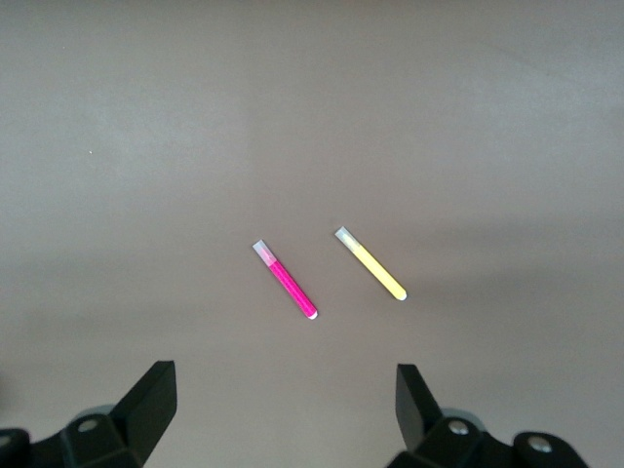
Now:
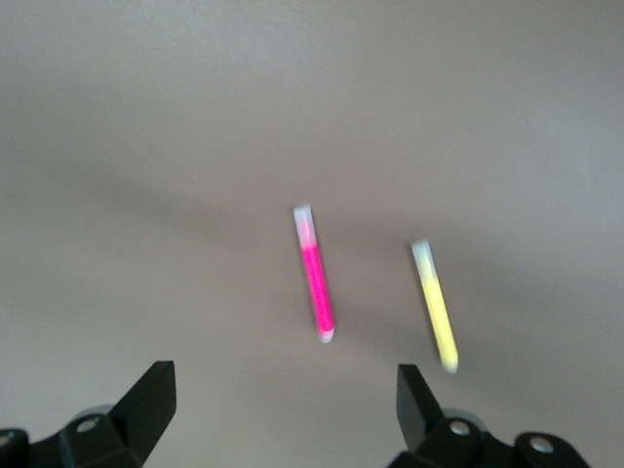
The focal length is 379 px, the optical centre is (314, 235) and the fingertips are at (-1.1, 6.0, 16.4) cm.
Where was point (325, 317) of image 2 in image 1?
[306, 306]
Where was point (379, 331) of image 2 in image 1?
[346, 297]
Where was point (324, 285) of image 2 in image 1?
[294, 284]
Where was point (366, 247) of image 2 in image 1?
[308, 247]
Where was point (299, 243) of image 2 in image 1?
[265, 263]
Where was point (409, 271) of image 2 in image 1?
[343, 249]
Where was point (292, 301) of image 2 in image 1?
[280, 305]
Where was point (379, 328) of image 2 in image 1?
[345, 295]
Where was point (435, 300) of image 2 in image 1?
[368, 260]
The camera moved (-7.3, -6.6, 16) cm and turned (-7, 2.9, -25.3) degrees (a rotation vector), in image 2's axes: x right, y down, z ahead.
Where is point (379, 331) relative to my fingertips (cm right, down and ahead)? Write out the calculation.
Match in image 1: (346, 297)
Lens distortion: small
Without the rotation = (346, 297) rotated by (7, -2.9, 25.3) degrees = (308, 255)
Disparity in y = 255 - 331 = -76 px
Pixels from centre = 255 - 235 = 20 px
Depth = (focal length × move down - pixels from centre × move ahead) / disparity = (379 × (-6.6) - 20 × 16) / (-76) = (-2501.4 - 320) / (-76) = -2821.4 / (-76) = 37.1 cm
Right of the camera = (x - centre x) × depth / focal length = (379 - 314) × 37.1 / 379 = 6.4 cm
Down from the camera = (y - centre y) × depth / focal length = (331 - 235) × 37.1 / 379 = 9.4 cm
From the fingertips = (right, down, depth) - fingertips = (6.4, 9.4, 37.1) - (-1.1, 6.0, 16.4) = (7.5, 3.4, 20.7) cm
Would the fingertips close on that exact spot? no
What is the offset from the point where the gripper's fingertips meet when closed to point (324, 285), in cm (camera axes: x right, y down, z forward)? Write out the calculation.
Match in image 1: (294, 284)
Lens distortion: small
Without the rotation = (294, 284) rotated by (7, -2.9, 25.3) degrees = (267, 222)
Disparity in y = 222 - 285 = -63 px
Pixels from centre = 222 - 235 = -13 px
Depth = (focal length × move down - pixels from centre × move ahead) / disparity = (379 × (-6.6) - (-13) × 16) / (-63) = (-2501.4 - (-208)) / (-63) = -2293.4 / (-63) = 36.4 cm
Right of the camera = (x - centre x) × depth / focal length = (324 - 314) × 36.4 / 379 = 1.0 cm
Down from the camera = (y - centre y) × depth / focal length = (285 - 235) × 36.4 / 379 = 4.8 cm
From the fingertips = (right, down, depth) - fingertips = (1.0, 4.8, 36.4) - (-1.1, 6.0, 16.4) = (2.1, -1.2, 20.0) cm
Would the fingertips close on that exact spot? no
